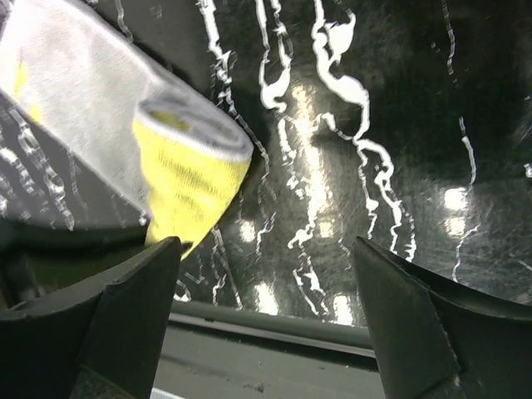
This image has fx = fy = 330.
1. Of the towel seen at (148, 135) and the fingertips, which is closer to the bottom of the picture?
the fingertips
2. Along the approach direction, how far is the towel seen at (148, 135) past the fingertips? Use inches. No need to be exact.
3 in
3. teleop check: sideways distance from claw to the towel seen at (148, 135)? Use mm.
69 mm to the left
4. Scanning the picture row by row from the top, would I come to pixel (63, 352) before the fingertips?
no
